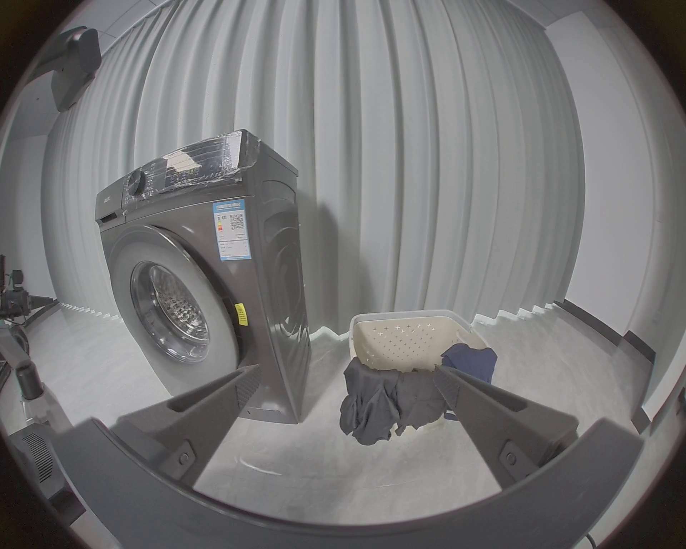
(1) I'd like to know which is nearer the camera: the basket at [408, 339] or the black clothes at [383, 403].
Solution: the black clothes
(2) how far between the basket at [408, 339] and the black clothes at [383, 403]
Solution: about 0.332 m
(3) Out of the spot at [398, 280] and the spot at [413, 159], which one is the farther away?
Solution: the spot at [398, 280]
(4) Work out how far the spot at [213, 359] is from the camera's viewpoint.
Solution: about 0.379 m
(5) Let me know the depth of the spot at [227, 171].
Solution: about 0.262 m
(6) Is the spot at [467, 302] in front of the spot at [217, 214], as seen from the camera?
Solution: no
